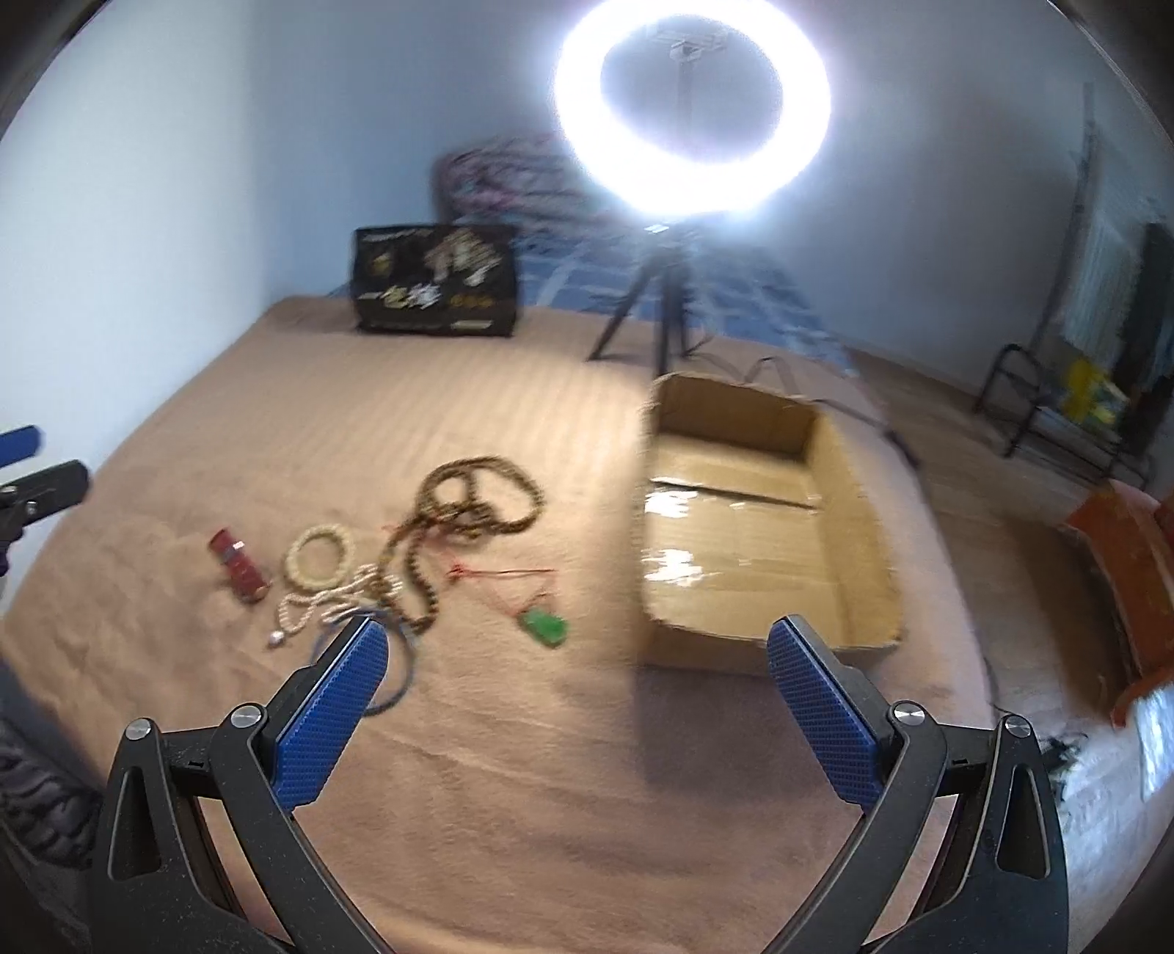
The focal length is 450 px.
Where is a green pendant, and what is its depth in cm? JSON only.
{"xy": [548, 627], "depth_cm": 27.5}
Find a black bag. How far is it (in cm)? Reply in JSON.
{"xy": [422, 279], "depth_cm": 52.4}
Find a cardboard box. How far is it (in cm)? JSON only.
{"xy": [760, 525], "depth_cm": 34.7}
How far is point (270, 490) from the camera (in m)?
0.34
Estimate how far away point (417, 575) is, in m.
0.29
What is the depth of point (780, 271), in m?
1.14
